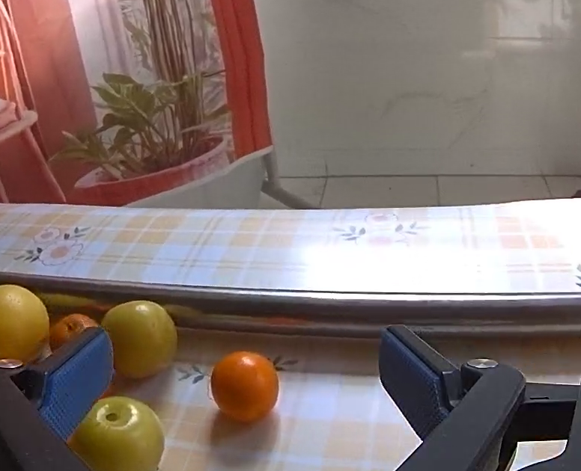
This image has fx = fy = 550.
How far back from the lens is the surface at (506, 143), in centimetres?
The depth is 137.3 cm.
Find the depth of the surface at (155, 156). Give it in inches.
Roughly 43.5 in.
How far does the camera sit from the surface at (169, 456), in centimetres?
Maybe 27.4 cm.
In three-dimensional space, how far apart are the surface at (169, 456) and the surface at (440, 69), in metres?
I get 1.226 m.
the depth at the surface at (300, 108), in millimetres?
About 1400 mm.
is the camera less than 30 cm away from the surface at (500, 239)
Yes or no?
No.
